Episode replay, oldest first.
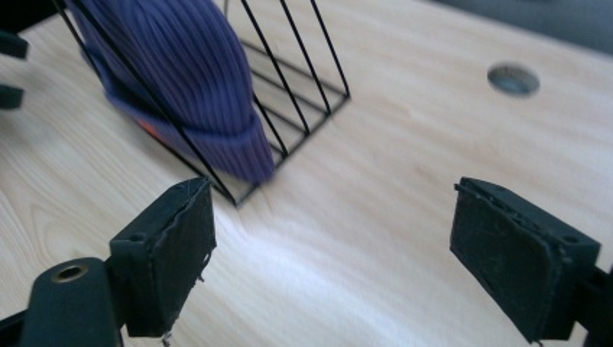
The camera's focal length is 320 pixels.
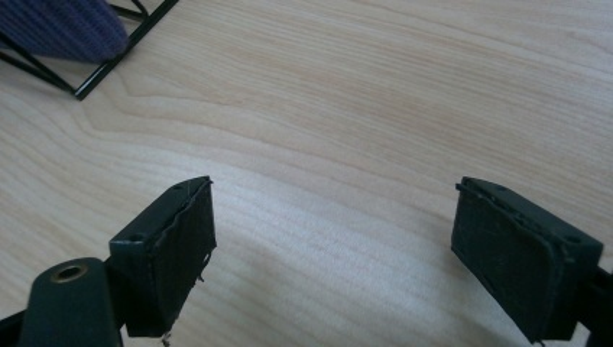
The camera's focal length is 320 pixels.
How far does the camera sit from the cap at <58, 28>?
15.8 cm
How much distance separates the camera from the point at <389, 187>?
12.3 cm
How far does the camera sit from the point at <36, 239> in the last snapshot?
13.7 cm
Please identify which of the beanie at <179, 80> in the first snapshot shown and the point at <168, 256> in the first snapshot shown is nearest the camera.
The point at <168, 256> in the first snapshot shown
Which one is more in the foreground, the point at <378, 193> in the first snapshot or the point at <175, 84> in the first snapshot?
The point at <175, 84> in the first snapshot
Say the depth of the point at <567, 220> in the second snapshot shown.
10.8 cm
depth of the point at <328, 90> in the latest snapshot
14.9 cm
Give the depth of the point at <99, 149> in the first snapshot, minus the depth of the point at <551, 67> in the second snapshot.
16.8 cm
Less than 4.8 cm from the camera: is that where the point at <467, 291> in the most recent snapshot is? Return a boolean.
False
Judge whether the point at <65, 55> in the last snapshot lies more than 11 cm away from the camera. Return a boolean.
True
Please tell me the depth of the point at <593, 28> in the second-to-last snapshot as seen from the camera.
125.7 cm
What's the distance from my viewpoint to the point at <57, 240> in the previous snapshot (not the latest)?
25.3 cm
